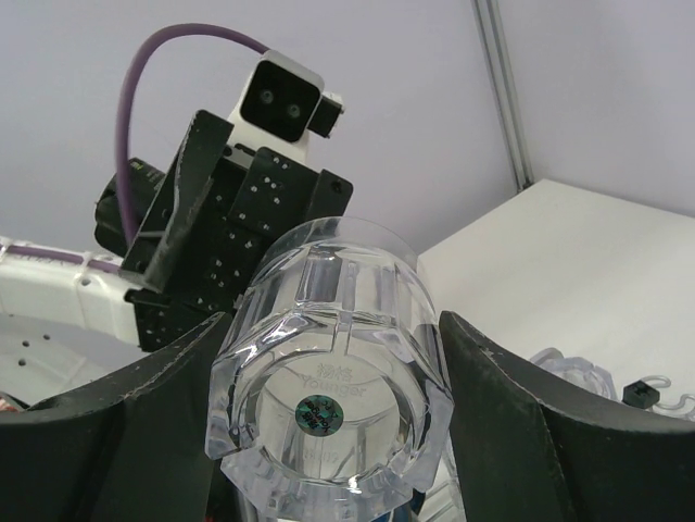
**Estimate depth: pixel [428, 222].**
around 883 mm

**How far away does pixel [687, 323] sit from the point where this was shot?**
around 485 mm

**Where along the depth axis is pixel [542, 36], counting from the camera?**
around 689 mm

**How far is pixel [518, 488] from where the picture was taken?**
around 79 mm

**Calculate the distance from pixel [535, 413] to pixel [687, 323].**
around 550 mm

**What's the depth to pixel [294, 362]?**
around 104 mm

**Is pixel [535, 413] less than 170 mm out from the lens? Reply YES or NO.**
YES

